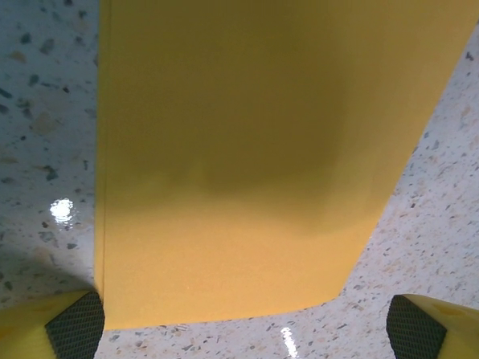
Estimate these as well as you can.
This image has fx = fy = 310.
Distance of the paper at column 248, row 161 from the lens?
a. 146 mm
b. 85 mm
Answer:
b.
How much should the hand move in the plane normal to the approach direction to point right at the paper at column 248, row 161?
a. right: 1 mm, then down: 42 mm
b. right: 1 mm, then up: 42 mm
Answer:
b.
